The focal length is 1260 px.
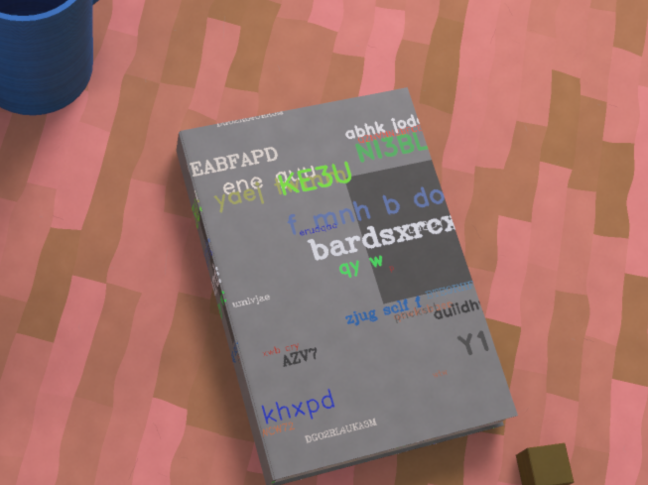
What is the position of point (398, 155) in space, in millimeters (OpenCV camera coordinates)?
(45, -53, 758)

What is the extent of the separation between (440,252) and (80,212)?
213mm

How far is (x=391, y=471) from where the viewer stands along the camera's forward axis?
0.72 meters

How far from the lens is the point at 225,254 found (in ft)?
2.36

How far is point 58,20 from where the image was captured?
66.5 centimetres

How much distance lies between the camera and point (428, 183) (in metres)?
0.76

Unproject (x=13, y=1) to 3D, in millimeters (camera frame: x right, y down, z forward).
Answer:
(-189, -147, 763)

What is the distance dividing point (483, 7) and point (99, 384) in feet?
1.17

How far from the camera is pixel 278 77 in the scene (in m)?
0.79

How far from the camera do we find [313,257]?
72.7cm

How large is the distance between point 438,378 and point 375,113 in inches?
6.57

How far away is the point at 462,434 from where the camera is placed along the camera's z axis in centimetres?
73.3

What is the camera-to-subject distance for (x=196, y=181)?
73.1 cm

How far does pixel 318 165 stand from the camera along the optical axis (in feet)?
2.45

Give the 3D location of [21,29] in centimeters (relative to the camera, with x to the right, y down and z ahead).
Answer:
(-16.0, -11.2, 66.1)

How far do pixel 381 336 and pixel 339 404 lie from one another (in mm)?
47
